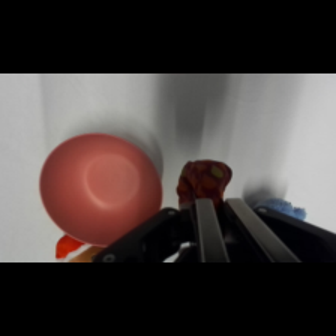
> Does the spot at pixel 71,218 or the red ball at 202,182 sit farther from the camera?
Of the two, the spot at pixel 71,218 and the red ball at 202,182, the farther is the spot at pixel 71,218.
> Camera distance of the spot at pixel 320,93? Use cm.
Along the camera's viewing axis, the spot at pixel 320,93 is 28.3 cm out.
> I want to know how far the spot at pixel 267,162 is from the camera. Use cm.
The camera sees the spot at pixel 267,162 at a depth of 30.8 cm.
